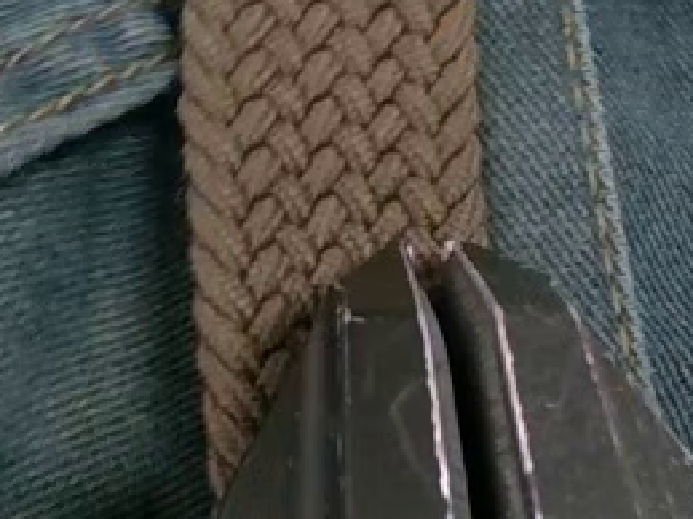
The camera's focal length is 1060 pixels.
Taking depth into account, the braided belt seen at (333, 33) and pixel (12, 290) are 3.7 cm apart.
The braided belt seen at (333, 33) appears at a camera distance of 9.8 cm.
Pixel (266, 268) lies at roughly 9.1 cm from the camera.
